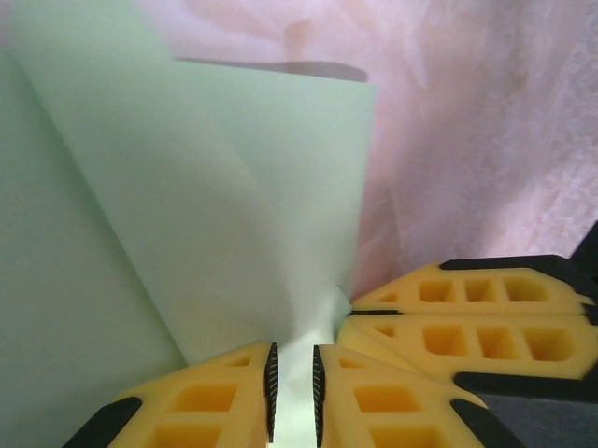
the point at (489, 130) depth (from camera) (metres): 0.154
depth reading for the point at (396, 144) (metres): 0.114
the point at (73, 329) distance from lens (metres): 0.065
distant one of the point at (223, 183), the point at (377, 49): point at (377, 49)
